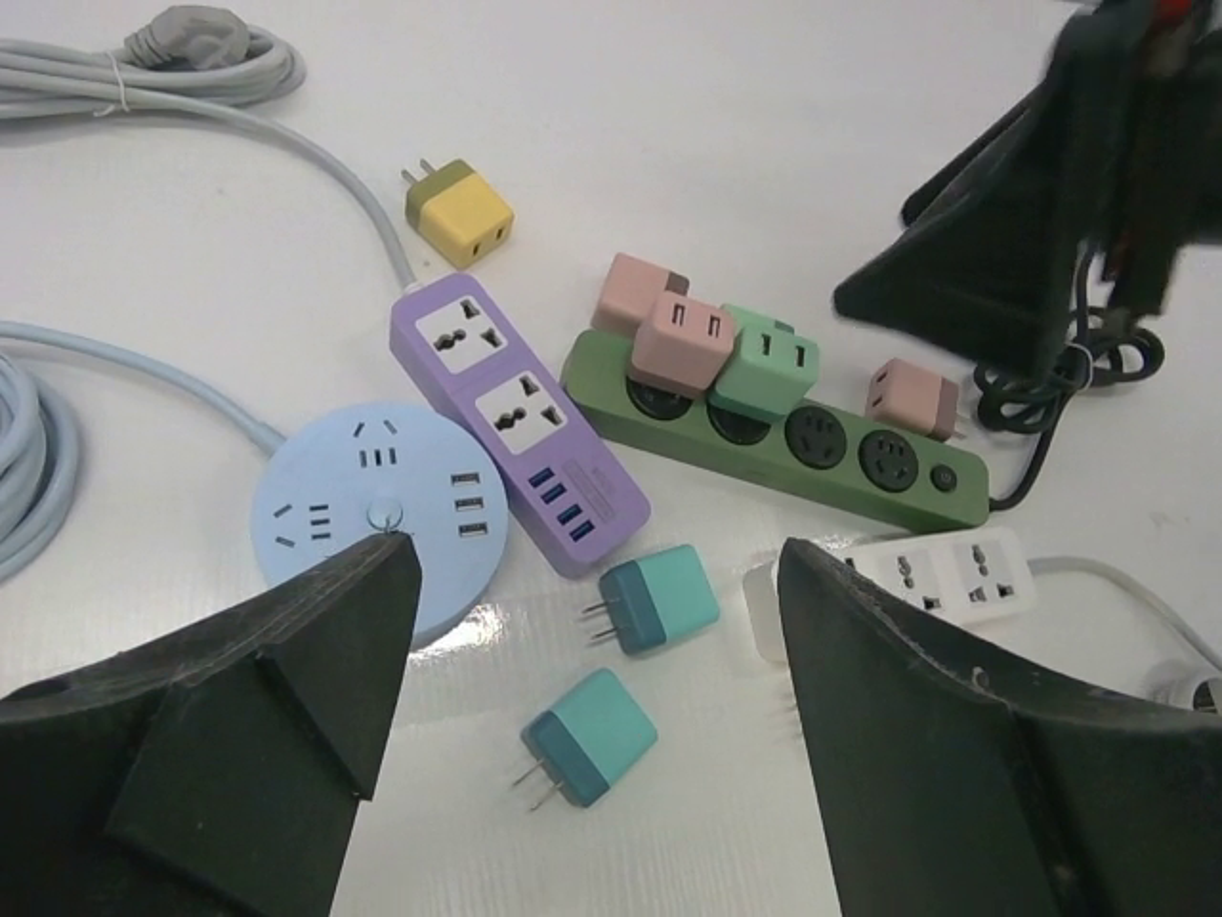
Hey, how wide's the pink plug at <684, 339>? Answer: 4.3 centimeters
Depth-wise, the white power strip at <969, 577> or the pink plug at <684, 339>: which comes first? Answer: The pink plug
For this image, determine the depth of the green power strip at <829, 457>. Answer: 39.9 centimeters
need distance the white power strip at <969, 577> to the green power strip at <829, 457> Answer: 9.8 centimeters
